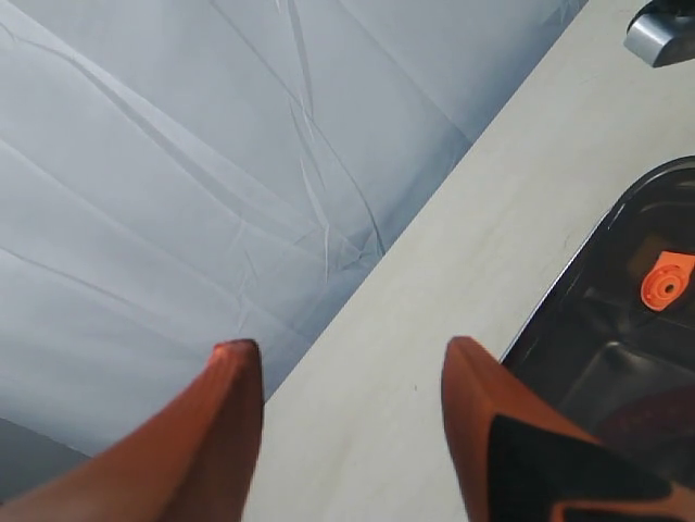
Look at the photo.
> In the direction the gripper is pointing, how far off is the lid located at (609, 326), in inches? Round it. Leave out the unit.
10
> How far left or right of the fingertips is the lid located at (609, 326), in inches? Round it. Leave out the unit. Use signs: + is right.
+7
